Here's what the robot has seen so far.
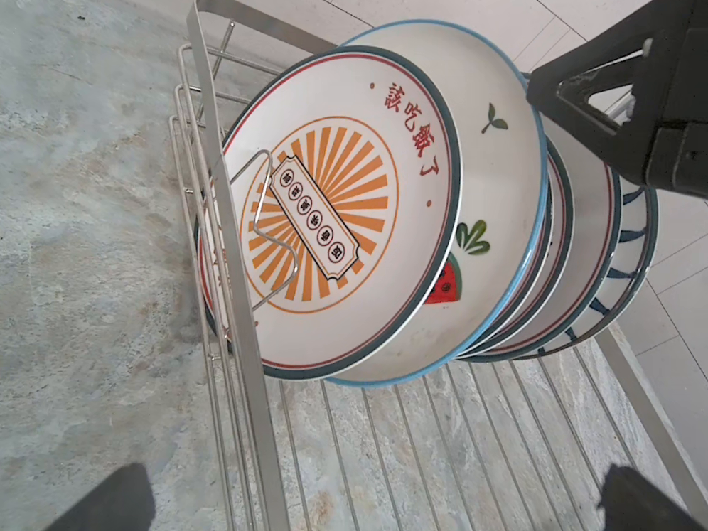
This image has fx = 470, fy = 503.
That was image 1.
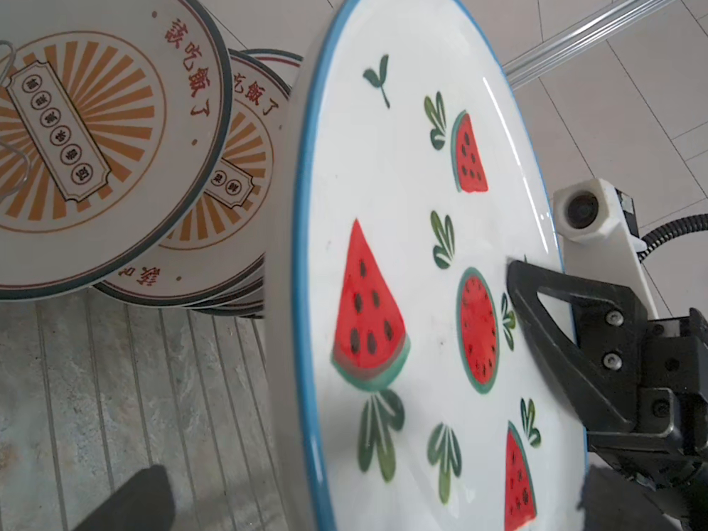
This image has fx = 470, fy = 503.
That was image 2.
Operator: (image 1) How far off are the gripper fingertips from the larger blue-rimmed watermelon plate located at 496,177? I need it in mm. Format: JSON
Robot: {"answer_mm": 178}
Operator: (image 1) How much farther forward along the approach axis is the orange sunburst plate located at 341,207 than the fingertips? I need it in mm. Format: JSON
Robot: {"answer_mm": 181}
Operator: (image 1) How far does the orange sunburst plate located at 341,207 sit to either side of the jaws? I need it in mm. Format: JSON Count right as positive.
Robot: {"right_mm": -15}
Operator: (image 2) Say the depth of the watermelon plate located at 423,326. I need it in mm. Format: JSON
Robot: {"answer_mm": 139}
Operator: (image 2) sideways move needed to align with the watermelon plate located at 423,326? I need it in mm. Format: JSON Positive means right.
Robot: {"right_mm": 16}
